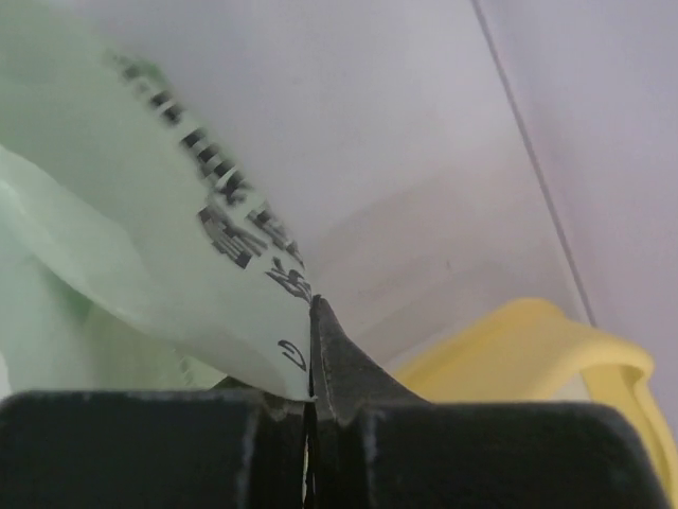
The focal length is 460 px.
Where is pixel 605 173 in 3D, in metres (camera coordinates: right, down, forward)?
(0.288, -0.088, 0.508)

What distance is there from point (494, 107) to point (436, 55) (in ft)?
0.300

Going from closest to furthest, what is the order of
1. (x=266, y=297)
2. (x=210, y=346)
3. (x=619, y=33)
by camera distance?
1. (x=210, y=346)
2. (x=266, y=297)
3. (x=619, y=33)

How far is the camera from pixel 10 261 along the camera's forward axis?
0.838 feet

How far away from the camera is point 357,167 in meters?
0.401

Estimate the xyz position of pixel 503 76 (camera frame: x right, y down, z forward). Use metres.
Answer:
(0.184, -0.199, 0.520)

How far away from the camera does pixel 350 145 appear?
0.399 metres

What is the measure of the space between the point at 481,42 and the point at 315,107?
23.8cm

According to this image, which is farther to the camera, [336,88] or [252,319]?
[336,88]

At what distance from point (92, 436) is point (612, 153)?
0.566 metres

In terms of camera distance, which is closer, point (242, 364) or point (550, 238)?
point (242, 364)

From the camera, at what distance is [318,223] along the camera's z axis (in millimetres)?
376

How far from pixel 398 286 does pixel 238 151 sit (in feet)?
0.602

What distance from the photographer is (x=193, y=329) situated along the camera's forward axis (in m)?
0.098

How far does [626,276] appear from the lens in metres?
0.545

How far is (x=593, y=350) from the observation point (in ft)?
1.023

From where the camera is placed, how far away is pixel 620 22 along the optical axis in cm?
43.5

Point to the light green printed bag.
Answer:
(127, 212)
